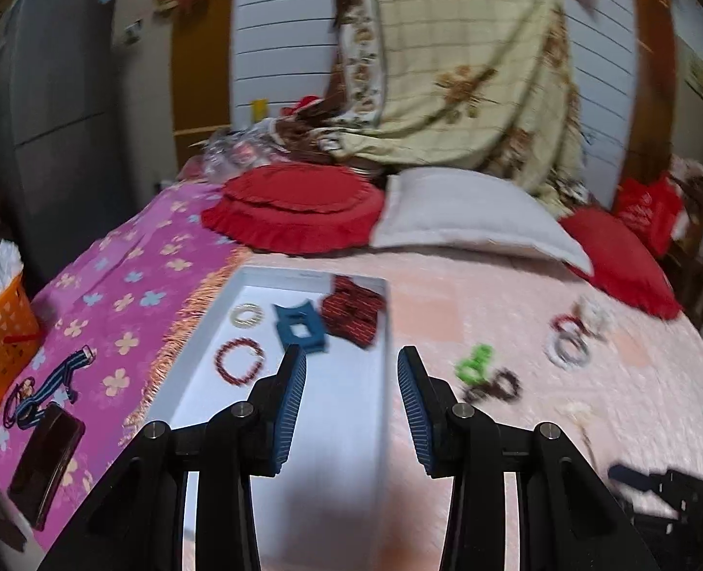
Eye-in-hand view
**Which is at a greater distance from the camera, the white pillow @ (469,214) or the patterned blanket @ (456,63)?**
As for the white pillow @ (469,214) and the patterned blanket @ (456,63), the farther away is the patterned blanket.

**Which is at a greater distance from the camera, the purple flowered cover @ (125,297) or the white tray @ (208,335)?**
As for the purple flowered cover @ (125,297) and the white tray @ (208,335), the farther away is the purple flowered cover.

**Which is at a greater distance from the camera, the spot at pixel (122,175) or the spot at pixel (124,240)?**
As for the spot at pixel (122,175) and the spot at pixel (124,240), the farther away is the spot at pixel (122,175).

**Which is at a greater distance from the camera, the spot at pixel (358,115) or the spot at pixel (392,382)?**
As for the spot at pixel (358,115) and the spot at pixel (392,382), the farther away is the spot at pixel (358,115).

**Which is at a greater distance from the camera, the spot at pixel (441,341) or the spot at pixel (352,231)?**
As for the spot at pixel (441,341) and the spot at pixel (352,231), the farther away is the spot at pixel (352,231).

